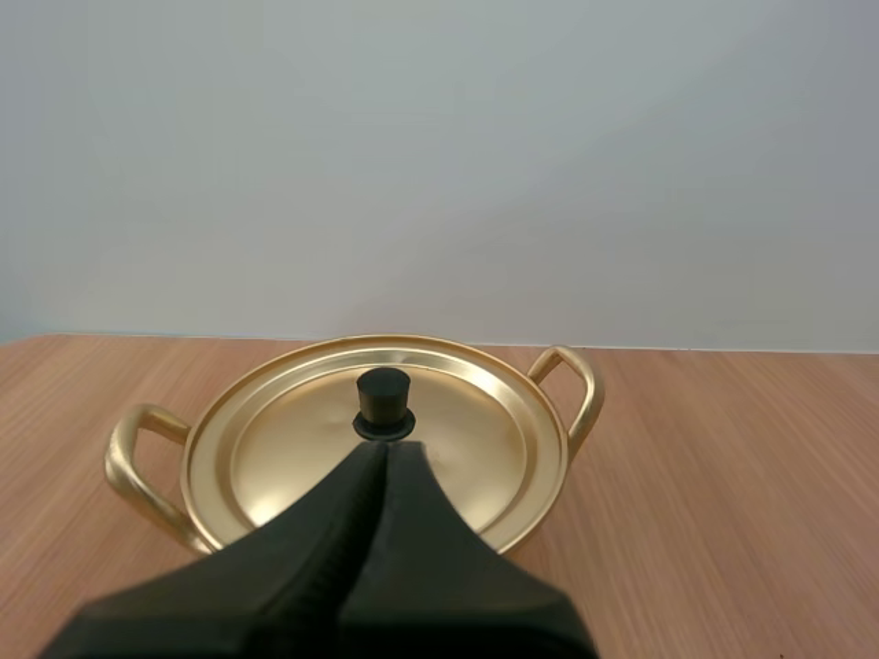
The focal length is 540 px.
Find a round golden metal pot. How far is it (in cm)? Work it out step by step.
Location: (543, 486)
Opposite edges: (109, 445), (582, 442)
Size in the image = √((582 − 109)² + (445 − 442)²) = 473 px
True size ≈ 19.3 cm
Depth = focal length × true size / size in the image = 540 × 19.3 / 473 = 22.0 cm
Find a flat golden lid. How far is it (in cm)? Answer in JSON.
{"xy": [474, 427], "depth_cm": 25.6}
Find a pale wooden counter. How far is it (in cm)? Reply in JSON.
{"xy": [742, 468], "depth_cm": 32.9}
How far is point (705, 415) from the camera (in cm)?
37.5
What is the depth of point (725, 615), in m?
0.244
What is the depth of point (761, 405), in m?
0.387
